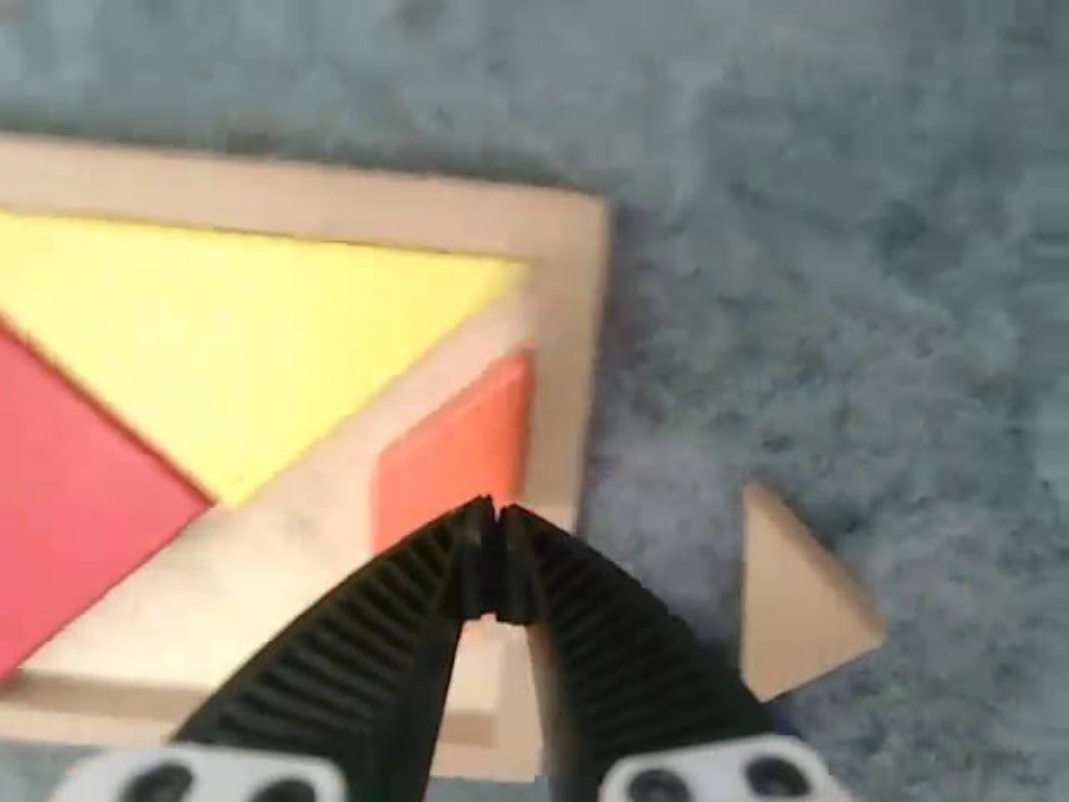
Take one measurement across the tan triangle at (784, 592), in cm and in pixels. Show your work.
Actual size ~ 3.2 cm
Opposite edges: (743, 513), (826, 672)
Size in pixels = sqrt((826 - 743)**2 + (672 - 513)**2) = 179 px
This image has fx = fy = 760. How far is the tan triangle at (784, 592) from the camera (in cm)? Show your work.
Depth = focal length * actual size / size in pixels = 760 * 3.2 / 179 = 13.6 cm
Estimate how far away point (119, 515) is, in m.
0.134
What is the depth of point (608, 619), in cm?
9.8
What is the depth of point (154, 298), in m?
0.117
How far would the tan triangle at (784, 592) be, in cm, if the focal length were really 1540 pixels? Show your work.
Depth = focal length * actual size / size in pixels = 1540 * 3.2 / 179 = 27.5 cm
